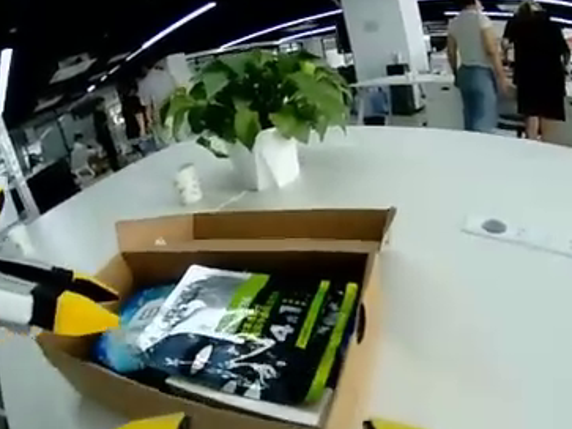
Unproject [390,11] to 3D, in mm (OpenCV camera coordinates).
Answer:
(1674, -3352, 4491)

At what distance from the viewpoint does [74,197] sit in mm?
1303

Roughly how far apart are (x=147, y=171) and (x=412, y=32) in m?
5.186

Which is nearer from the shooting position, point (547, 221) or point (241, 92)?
point (547, 221)

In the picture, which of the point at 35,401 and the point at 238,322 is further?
the point at 35,401

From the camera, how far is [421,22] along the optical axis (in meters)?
5.159

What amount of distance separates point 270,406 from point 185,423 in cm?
8.8

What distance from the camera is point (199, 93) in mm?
627

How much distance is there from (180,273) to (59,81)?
6639mm

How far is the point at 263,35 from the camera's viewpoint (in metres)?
5.872

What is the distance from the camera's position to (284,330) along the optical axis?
0.218m

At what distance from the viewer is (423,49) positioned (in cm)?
492.8

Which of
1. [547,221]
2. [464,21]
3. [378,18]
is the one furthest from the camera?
[378,18]

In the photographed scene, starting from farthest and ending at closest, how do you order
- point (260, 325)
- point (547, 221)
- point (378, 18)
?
1. point (378, 18)
2. point (547, 221)
3. point (260, 325)

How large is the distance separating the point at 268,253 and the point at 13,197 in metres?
2.284

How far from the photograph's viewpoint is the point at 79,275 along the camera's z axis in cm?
24.8

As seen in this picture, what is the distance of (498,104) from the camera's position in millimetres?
2422

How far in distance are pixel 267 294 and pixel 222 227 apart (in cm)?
24.0

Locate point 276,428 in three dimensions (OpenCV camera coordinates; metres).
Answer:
(-0.004, 0.103, 0.137)

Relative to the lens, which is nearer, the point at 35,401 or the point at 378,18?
the point at 35,401

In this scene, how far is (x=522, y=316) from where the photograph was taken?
25.4cm

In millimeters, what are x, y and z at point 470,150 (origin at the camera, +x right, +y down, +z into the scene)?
(447, -170, 714)

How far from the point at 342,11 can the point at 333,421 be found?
606.8cm
